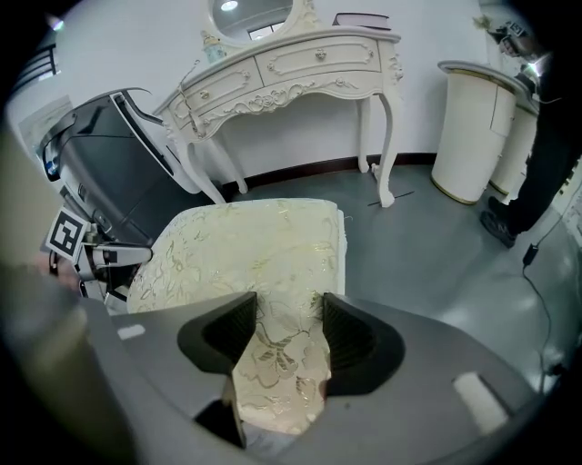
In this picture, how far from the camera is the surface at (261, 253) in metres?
From the lens, the surface at (261, 253) is about 0.121 m away.
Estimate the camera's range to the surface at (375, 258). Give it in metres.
The camera is separated from the surface at (375, 258) by 0.501 m.
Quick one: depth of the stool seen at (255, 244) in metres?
Judging by eye, the stool seen at (255, 244) is 0.127 m from the camera.
